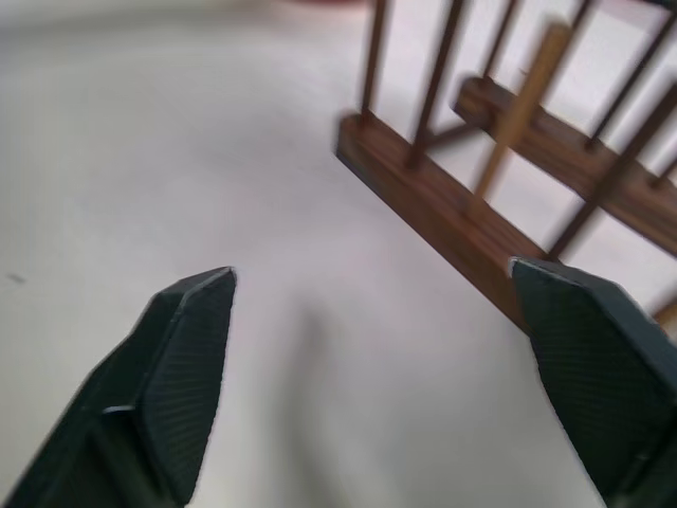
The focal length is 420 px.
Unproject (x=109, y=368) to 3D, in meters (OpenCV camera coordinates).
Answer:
(-0.034, 0.017, 0.063)

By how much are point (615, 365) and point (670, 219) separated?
0.606ft

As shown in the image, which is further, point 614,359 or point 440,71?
point 440,71

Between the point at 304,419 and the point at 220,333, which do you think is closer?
the point at 220,333

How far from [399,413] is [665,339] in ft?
0.286

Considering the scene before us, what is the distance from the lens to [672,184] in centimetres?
21.3

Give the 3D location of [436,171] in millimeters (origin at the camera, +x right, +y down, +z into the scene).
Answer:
(51, -40, 206)

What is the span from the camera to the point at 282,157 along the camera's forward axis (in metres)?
0.221

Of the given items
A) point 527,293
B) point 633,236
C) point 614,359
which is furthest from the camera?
point 633,236

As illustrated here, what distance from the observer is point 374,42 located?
0.633 feet

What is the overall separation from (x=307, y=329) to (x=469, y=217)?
0.089 m

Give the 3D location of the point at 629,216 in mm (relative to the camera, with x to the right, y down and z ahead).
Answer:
(154, -19, 214)

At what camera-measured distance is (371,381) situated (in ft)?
0.466

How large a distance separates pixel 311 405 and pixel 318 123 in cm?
16.6

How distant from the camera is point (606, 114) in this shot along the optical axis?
0.226 metres

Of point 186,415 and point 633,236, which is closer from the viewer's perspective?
point 186,415

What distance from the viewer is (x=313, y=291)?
16.4cm

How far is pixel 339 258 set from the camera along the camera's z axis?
0.586 ft

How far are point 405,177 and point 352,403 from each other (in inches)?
4.36

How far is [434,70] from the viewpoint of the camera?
0.574 feet

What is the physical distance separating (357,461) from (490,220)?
11.7 cm

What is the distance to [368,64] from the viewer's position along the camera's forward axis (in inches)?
7.90

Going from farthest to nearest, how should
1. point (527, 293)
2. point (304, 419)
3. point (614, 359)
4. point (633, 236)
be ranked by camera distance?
point (633, 236) > point (304, 419) > point (527, 293) > point (614, 359)
